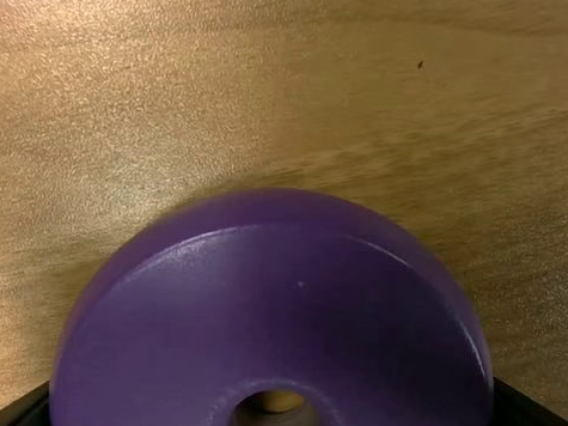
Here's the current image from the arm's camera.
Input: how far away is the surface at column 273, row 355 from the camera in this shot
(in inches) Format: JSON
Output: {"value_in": 2.8}
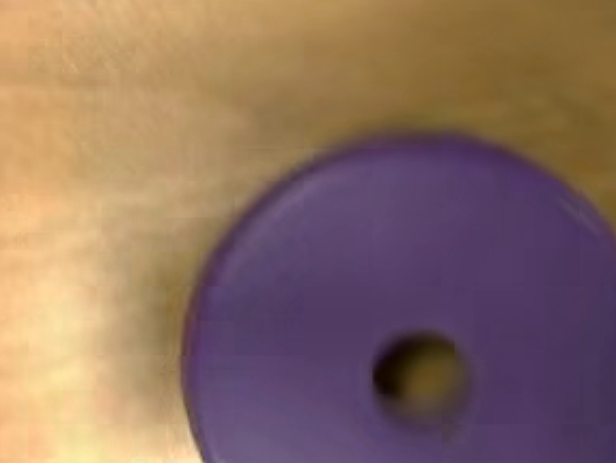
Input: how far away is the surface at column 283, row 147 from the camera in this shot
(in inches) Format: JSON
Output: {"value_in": 5.8}
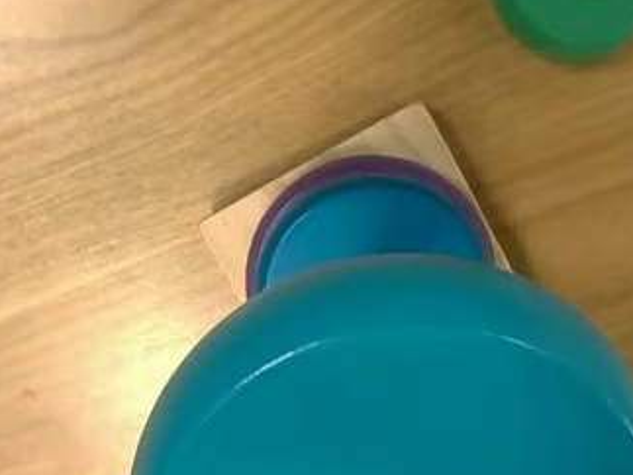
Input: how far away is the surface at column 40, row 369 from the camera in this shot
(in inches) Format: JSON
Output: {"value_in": 11.1}
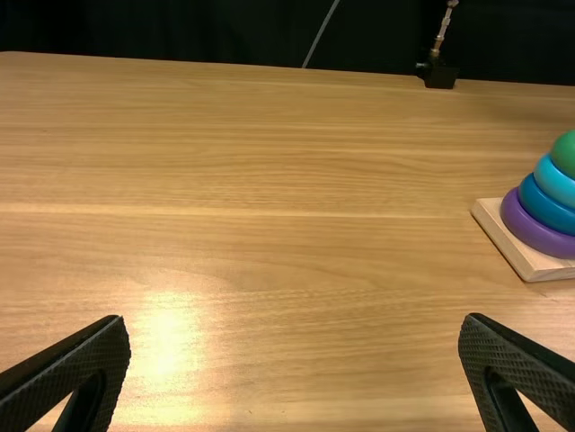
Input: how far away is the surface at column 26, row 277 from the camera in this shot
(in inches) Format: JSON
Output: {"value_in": 9.6}
